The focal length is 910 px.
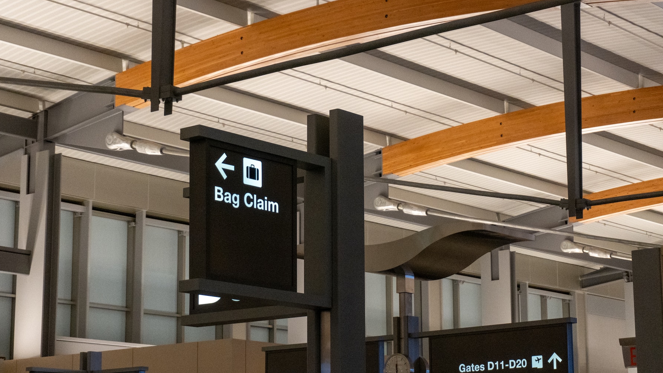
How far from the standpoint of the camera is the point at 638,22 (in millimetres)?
12224

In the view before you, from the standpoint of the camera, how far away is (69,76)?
1383 cm

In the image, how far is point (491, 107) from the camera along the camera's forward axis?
582 inches

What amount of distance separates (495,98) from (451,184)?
15.0 ft

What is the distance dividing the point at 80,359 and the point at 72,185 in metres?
9.34

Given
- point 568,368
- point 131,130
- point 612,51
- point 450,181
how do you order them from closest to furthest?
1. point 568,368
2. point 612,51
3. point 131,130
4. point 450,181

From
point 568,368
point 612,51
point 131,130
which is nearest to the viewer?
point 568,368

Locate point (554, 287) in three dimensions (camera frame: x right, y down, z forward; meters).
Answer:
(6.30, 2.86, 25.64)

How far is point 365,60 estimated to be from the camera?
13.2 meters

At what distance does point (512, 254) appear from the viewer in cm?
2177

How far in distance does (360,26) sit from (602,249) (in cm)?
1370

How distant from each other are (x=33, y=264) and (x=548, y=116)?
343 inches

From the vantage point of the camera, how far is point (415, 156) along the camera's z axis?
15188 millimetres

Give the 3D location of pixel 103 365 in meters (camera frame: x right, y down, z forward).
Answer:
(-3.78, 2.97, 15.12)

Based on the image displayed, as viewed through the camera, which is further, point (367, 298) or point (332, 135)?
point (367, 298)

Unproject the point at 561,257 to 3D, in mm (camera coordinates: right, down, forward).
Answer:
(6420, 1985, 25303)

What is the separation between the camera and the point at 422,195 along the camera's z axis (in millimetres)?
20391

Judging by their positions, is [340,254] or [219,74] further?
[219,74]

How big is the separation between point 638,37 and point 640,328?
8545mm

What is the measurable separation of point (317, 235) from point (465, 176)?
15.0 metres

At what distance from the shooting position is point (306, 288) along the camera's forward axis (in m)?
3.77

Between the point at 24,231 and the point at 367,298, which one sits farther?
the point at 367,298

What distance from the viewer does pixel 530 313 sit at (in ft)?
83.5
